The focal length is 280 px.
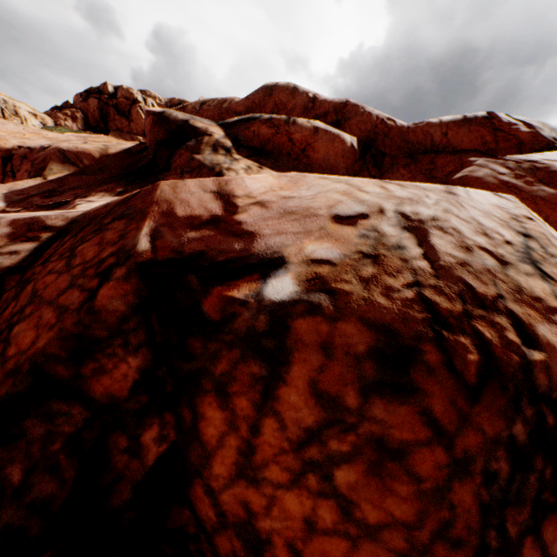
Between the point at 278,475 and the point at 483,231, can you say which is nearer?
the point at 278,475

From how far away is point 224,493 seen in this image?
119 inches

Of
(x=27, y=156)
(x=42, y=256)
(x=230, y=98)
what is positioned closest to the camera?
(x=42, y=256)

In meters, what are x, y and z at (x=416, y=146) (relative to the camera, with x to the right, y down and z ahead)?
(7.39, -7.06, 14.92)

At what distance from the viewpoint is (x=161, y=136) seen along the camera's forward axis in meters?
13.4

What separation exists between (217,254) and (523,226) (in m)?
4.89

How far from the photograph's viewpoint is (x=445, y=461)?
7.62 feet

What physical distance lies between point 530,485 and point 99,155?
19.0 m

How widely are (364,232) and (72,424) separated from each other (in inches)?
163

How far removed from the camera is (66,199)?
11219mm

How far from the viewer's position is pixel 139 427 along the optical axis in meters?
3.22

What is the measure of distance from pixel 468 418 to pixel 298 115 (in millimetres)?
17986

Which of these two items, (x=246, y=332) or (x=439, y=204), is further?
(x=439, y=204)

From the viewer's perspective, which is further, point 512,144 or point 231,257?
point 512,144

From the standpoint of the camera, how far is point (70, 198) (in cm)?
1125

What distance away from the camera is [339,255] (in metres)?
3.33

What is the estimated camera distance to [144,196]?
4.17 metres

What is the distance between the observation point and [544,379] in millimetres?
2598

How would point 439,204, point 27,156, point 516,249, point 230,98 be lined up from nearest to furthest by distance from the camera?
point 516,249, point 439,204, point 27,156, point 230,98

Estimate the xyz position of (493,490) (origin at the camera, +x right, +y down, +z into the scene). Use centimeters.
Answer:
(182, 179, 236)

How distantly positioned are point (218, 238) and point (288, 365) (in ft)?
5.99

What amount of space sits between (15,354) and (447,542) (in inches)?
186

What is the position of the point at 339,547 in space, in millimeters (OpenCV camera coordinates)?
(568, 2492, 2576)
